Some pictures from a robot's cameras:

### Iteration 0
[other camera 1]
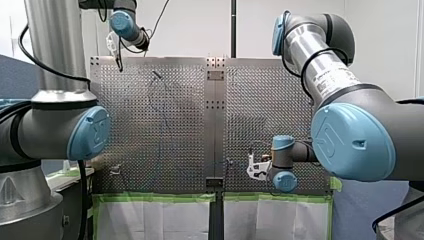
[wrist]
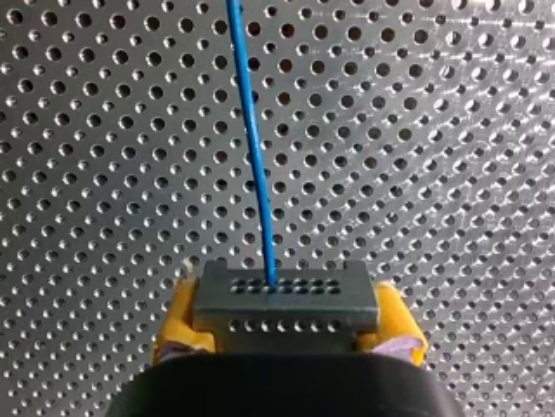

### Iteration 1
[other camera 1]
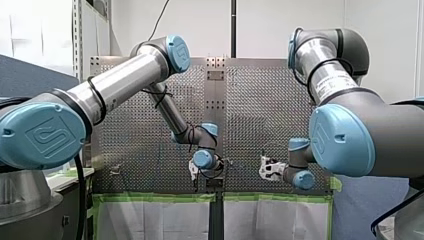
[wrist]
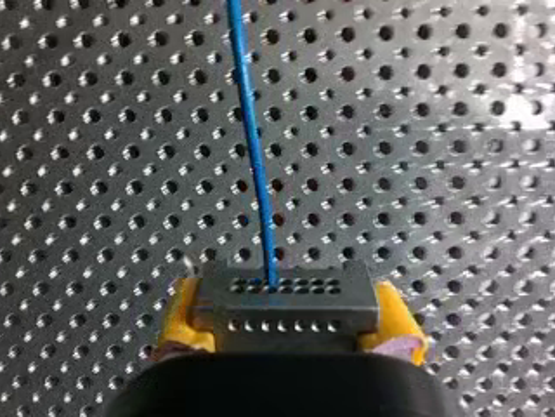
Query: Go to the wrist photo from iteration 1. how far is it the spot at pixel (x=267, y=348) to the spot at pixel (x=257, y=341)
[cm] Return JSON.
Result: {"estimate_cm": 0.3}
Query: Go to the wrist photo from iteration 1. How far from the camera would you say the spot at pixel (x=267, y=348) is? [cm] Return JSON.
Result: {"estimate_cm": 11.7}
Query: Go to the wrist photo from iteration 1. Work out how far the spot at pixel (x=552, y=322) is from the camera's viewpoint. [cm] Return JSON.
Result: {"estimate_cm": 30.5}
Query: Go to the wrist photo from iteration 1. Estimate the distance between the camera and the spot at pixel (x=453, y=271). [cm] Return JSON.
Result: {"estimate_cm": 29.8}
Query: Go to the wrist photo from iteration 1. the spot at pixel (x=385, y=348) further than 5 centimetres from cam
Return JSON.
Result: {"estimate": true}
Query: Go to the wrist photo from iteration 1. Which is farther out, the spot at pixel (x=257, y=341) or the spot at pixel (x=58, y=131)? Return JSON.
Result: {"estimate": "spot at pixel (x=58, y=131)"}
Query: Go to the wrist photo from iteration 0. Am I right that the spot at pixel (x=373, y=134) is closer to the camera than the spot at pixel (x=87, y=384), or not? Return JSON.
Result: {"estimate": true}
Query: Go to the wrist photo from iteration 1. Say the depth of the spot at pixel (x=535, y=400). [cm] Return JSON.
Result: {"estimate_cm": 31.3}
